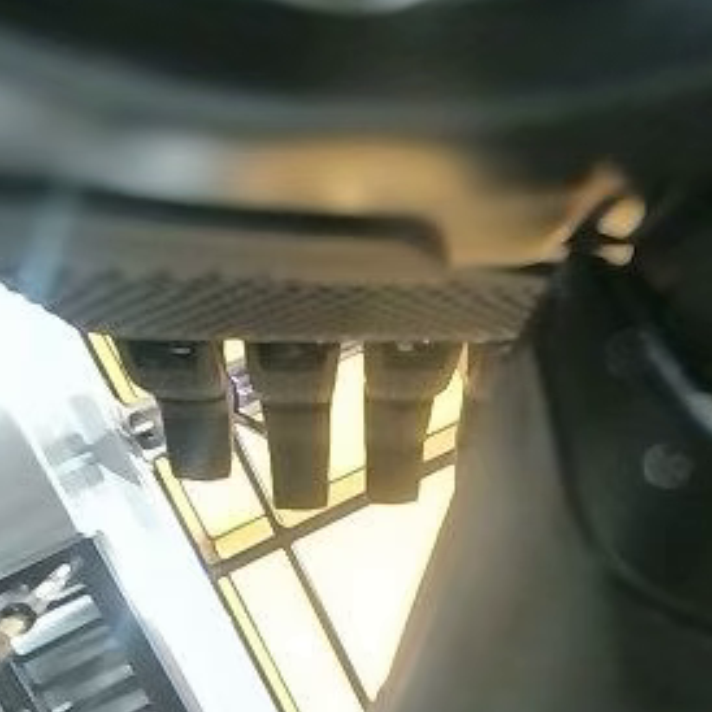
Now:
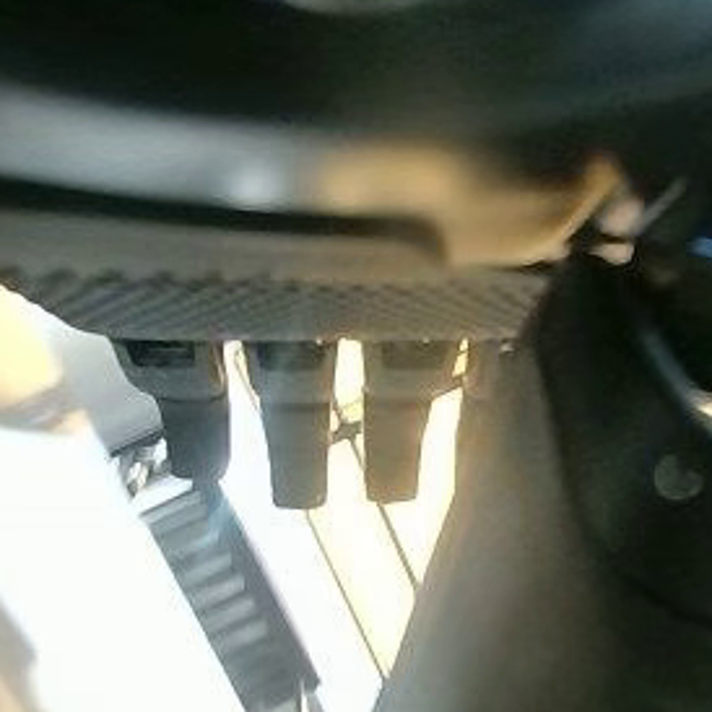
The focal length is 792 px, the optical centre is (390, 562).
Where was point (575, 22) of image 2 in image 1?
on the gripper
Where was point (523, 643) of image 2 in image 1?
on the gripper
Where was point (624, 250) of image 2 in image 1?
on the gripper
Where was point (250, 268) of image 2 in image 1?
on the gripper
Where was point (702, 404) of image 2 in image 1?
on the gripper
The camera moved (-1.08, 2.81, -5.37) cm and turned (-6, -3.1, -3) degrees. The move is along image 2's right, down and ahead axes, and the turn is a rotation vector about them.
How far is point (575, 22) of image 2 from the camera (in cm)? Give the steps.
Match in image 1: it moves with the camera, so can't triangulate
Estimated depth ~ 4.4 cm
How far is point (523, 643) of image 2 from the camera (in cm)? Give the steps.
Match in image 1: it moves with the camera, so can't triangulate
Estimated depth ~ 5.9 cm
